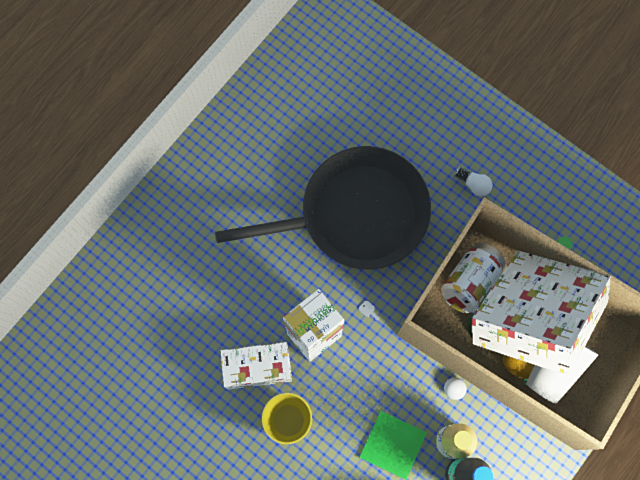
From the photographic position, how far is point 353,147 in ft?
5.812

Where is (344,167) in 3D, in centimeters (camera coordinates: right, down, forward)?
(4.7, -14.0, 179.8)

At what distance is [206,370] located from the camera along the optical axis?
5.638 ft

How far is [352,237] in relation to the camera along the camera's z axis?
1.773 metres

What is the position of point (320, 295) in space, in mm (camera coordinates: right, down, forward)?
(1, 91, 1537)

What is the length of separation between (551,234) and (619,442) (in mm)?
914

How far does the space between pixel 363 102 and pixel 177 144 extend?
1.226ft

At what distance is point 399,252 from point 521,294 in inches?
10.55

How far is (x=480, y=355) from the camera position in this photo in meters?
1.722

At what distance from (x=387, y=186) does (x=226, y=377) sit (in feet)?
1.570

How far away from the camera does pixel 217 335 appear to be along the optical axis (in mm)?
1733

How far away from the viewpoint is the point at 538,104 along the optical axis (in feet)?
8.702

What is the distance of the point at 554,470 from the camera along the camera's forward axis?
167.7 cm

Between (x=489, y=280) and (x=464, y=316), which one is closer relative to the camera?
(x=489, y=280)

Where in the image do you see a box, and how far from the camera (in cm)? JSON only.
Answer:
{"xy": [256, 365], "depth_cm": 164.7}

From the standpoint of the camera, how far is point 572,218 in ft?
5.859

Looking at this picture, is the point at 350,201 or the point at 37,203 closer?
the point at 350,201

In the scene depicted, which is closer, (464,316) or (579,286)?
(579,286)
